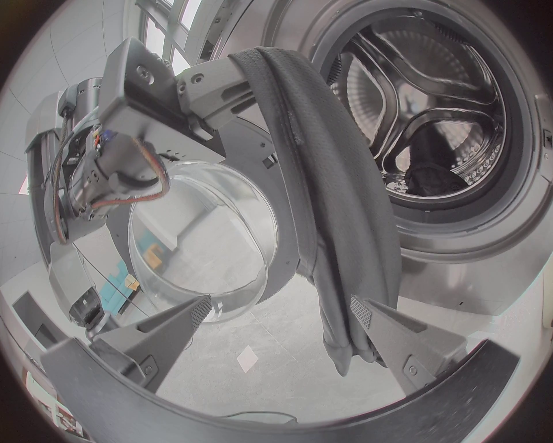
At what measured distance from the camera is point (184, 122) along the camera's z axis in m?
0.067

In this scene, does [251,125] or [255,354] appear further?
[255,354]

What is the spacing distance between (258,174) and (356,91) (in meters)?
0.393

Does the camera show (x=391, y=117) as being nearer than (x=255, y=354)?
Yes

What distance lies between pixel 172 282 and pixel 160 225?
0.151m

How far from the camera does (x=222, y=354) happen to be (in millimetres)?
526

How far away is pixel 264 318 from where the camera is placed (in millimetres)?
587

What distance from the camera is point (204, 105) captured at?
64 millimetres

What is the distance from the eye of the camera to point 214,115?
7.5 cm

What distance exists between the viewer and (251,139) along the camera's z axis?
217mm

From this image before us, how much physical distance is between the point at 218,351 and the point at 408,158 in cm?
108.5

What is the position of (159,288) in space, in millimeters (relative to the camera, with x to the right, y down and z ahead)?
(-247, 141, 251)

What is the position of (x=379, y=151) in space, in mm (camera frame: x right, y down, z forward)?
(335, -228, 403)

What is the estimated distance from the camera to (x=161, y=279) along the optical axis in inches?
10.95

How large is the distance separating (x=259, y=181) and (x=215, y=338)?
2.688 ft

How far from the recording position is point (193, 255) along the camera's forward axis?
27.5 cm

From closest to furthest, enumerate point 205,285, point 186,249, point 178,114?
point 178,114 < point 186,249 < point 205,285

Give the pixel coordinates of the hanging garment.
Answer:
(339, 219)
